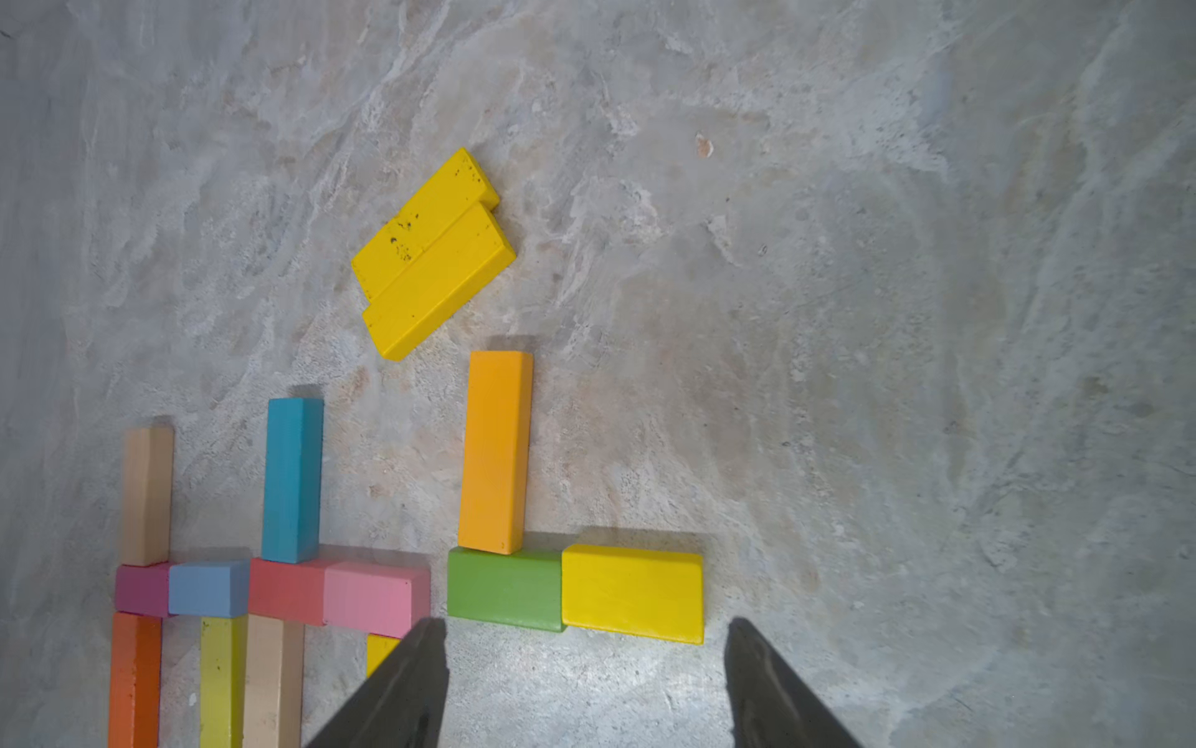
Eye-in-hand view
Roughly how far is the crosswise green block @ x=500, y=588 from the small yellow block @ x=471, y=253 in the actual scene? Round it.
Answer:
Approximately 15 centimetres
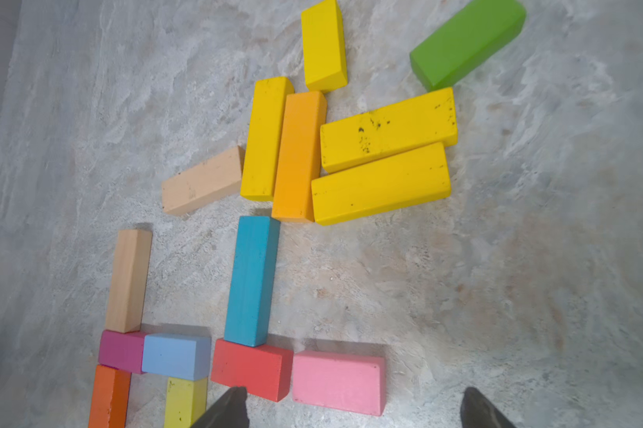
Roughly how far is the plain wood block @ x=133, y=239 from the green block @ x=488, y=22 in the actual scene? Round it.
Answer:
Approximately 33 centimetres
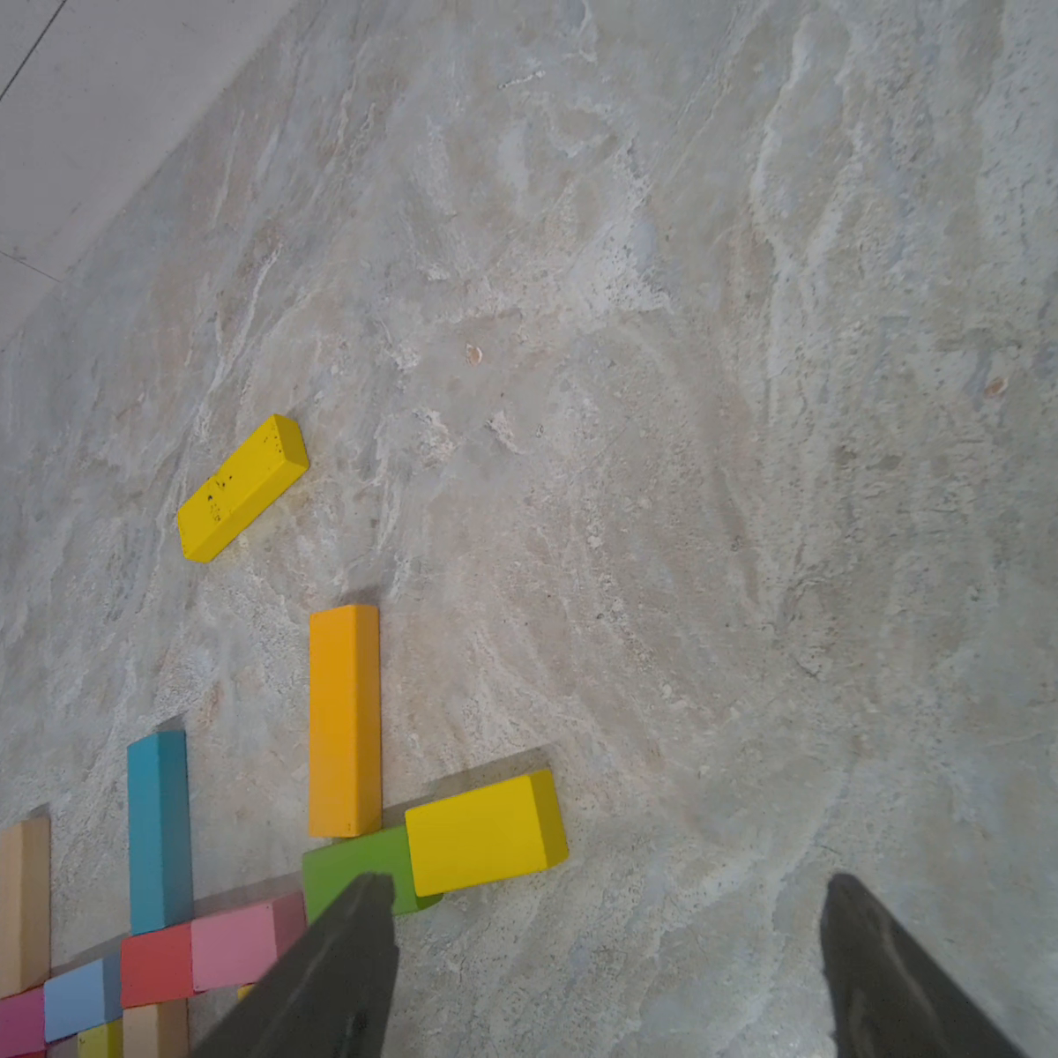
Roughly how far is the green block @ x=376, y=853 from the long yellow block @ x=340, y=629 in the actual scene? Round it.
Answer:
Approximately 9 centimetres
